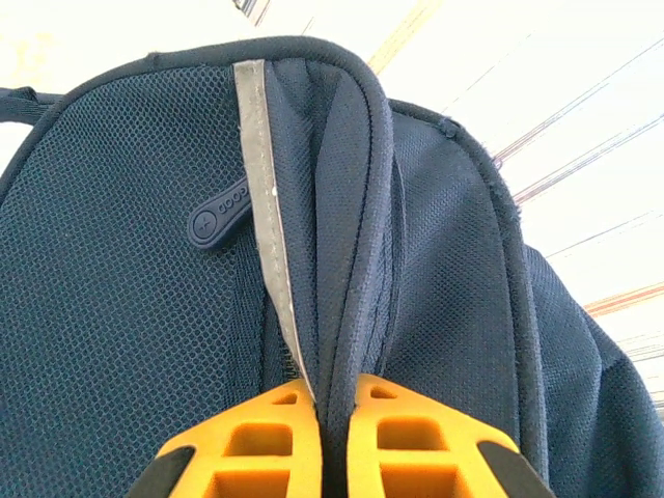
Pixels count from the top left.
[request] From where the camera stands, is the spot at (x=253, y=293) or the spot at (x=252, y=32) closer?
[reply] spot at (x=253, y=293)
[request] Does the camera see the spot at (x=422, y=441) from a shorter distance than the spot at (x=206, y=386)?
[reply] Yes
[request] So how far away from us is the spot at (x=390, y=419) in this picture (cm)? Round it. Just the number.
[reply] 7
[request] I'd like the distance from the camera to the spot at (x=579, y=196). I need it in cm. Round it. Just the number.
[reply] 57
[request] At what distance from the camera does the spot at (x=316, y=442) appear (cm)? Round it. Just the number.
[reply] 6
